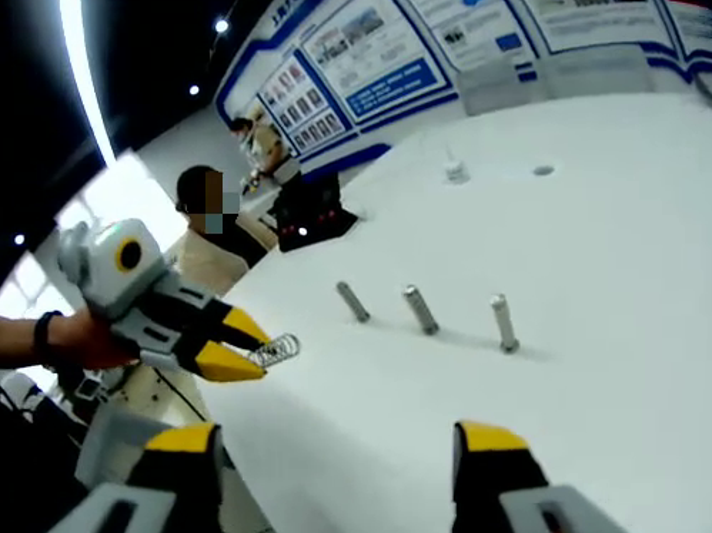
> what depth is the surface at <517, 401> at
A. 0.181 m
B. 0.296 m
A
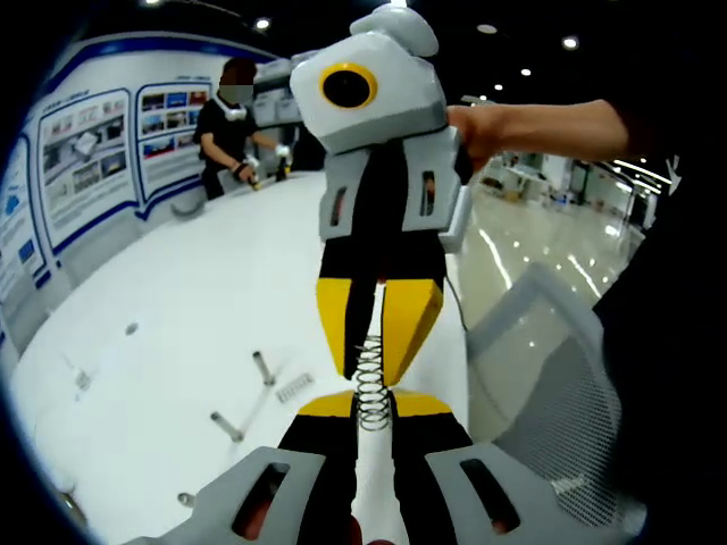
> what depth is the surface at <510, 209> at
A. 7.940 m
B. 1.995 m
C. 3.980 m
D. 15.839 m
C
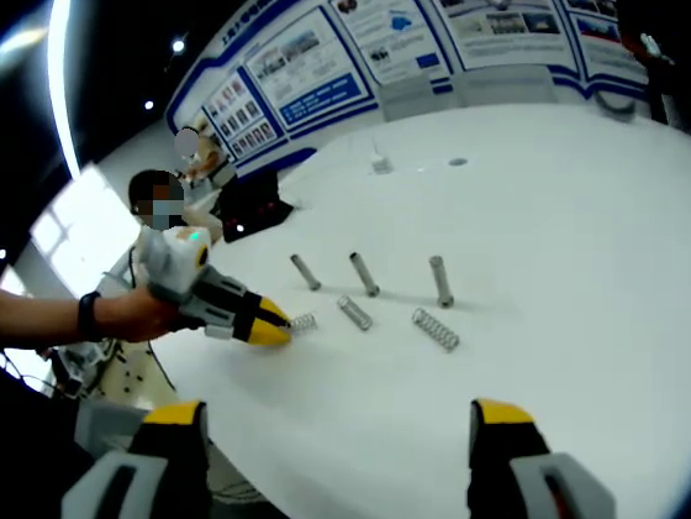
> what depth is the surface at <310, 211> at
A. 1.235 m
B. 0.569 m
B
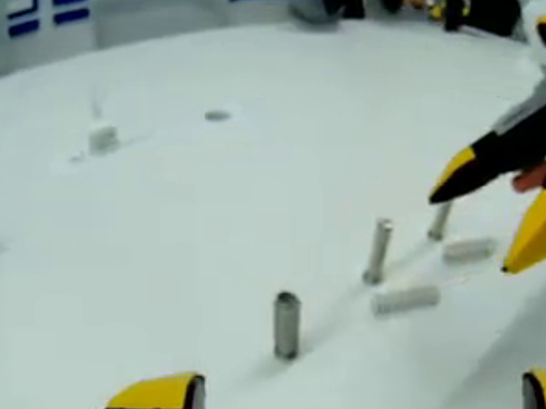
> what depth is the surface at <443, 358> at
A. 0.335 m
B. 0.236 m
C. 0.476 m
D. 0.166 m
B
